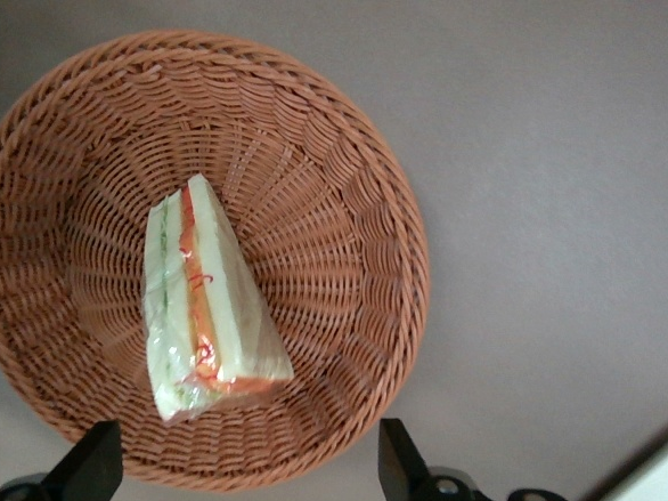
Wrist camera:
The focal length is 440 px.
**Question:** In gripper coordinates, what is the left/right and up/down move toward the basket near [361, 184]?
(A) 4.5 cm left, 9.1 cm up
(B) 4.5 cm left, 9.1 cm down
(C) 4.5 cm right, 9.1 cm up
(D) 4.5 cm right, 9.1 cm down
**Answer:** (C) 4.5 cm right, 9.1 cm up

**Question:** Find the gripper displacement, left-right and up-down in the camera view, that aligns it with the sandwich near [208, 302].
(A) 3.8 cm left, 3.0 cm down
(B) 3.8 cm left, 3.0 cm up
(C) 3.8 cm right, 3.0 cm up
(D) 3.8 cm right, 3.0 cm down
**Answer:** (B) 3.8 cm left, 3.0 cm up

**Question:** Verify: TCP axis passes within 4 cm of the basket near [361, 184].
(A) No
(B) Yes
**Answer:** (A) No

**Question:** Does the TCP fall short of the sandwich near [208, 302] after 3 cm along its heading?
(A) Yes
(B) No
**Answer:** (A) Yes

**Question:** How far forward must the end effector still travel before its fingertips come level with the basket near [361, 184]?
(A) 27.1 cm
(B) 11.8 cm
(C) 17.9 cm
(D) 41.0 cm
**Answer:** (B) 11.8 cm

